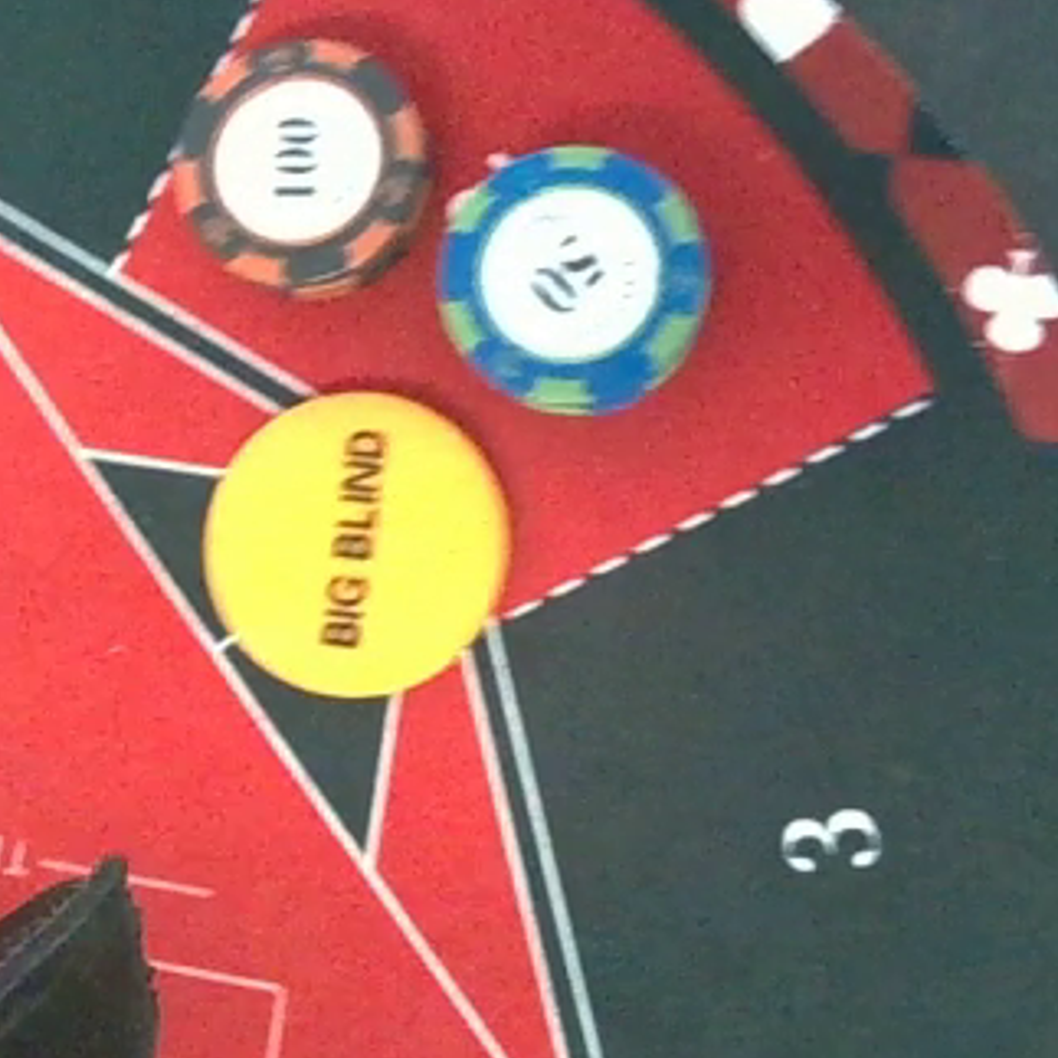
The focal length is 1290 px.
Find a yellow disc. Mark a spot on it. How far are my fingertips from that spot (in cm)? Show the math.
Where the fingertips would meet: pixel (616, 944), depth ≈ 9.6 cm
Yellow disc: pixel (355, 519), depth ≈ 20.3 cm
Ahead = object depth − fingertip depth = 20.3 − 9.6 = 10.7 cm
Right of the fingertips ≈ -3.8 cm
Down from the fingertips ≈ -3.0 cm
Distance = √(ahead² + right² + down²) = √(10.7² + (-3.8)² + (-3.0)²) = 11.7 cm
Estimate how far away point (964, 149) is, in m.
0.21
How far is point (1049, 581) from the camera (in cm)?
19.8
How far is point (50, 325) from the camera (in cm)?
21.4
